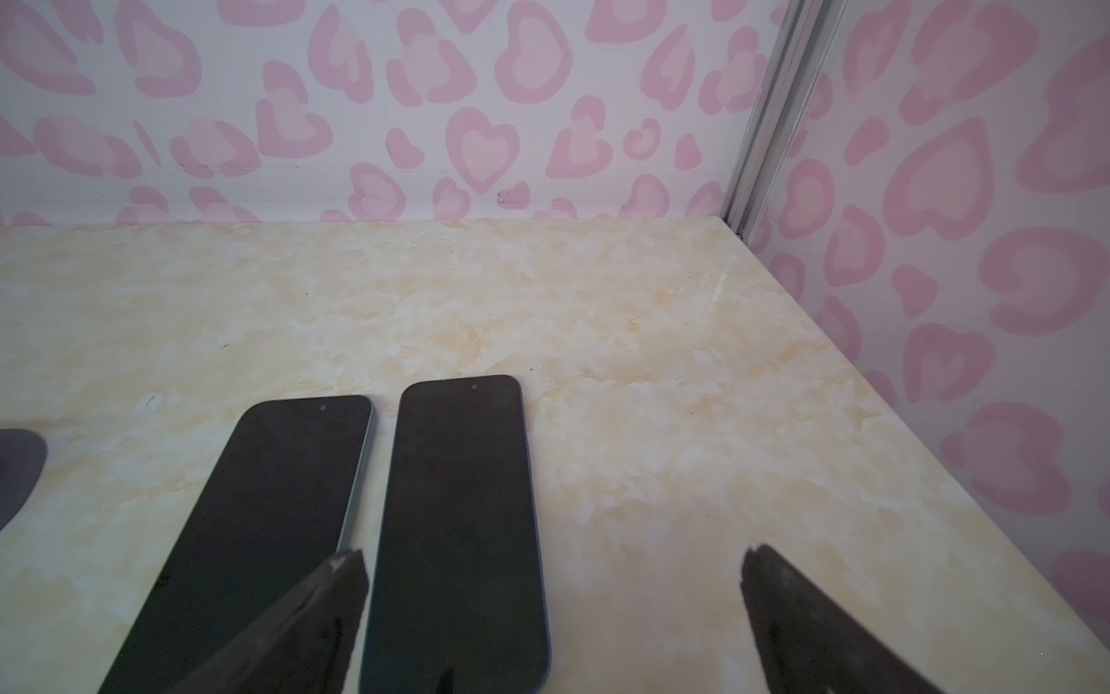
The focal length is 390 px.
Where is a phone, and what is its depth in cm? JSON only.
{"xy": [457, 625], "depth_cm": 15.5}
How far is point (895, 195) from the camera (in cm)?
30.5
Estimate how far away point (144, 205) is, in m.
0.39
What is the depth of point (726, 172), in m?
0.45
